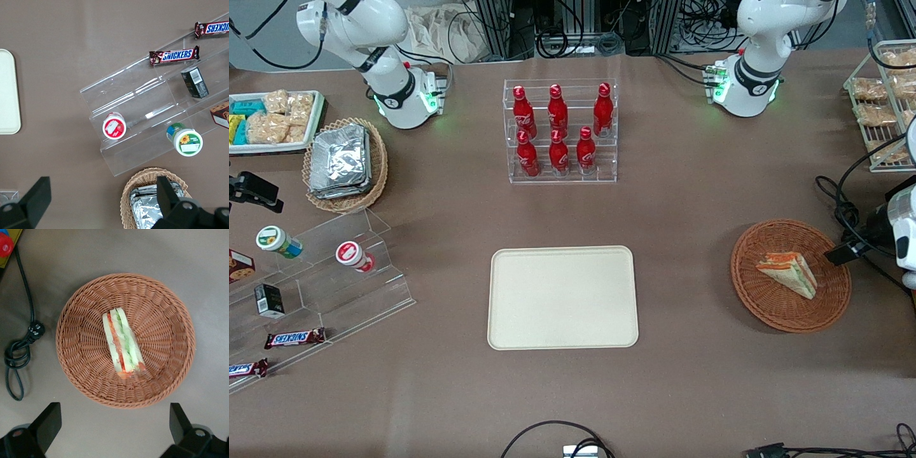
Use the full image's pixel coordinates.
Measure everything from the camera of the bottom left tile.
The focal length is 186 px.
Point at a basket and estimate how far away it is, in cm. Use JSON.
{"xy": [84, 372], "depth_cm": 43.8}
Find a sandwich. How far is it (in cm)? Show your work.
Pixel: (121, 343)
Endpoints: (108, 347), (134, 337)
Apparent span = sqrt((134 - 108)^2 + (347 - 337)^2) = 28 px
True span ≈ 5.3 cm
Depth = focal length * true span / apparent span = 186 * 5.3 / 28 = 35.2 cm
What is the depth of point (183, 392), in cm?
46.6
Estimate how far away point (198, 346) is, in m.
0.436
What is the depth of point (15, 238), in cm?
38.0
